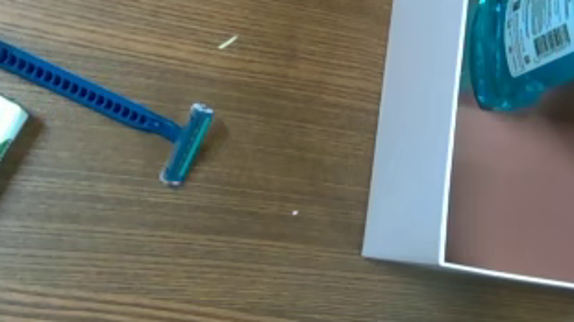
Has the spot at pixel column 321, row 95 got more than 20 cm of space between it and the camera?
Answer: yes
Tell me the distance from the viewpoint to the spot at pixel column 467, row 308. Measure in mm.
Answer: 335 mm
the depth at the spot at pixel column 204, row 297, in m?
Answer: 0.307 m
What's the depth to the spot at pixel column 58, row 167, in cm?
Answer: 30.0 cm
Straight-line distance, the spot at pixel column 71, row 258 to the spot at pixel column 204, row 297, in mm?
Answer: 67 mm
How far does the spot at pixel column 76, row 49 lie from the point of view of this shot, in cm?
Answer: 30.9 cm
